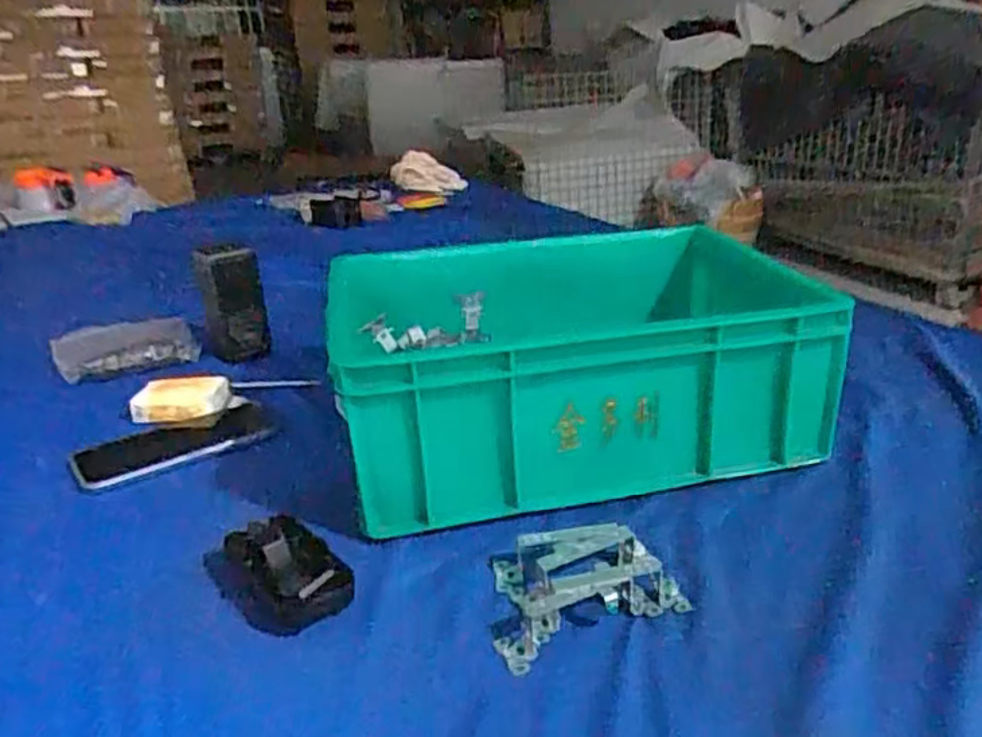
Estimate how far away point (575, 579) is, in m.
0.496
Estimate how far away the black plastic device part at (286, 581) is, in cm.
52.9
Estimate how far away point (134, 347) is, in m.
0.913
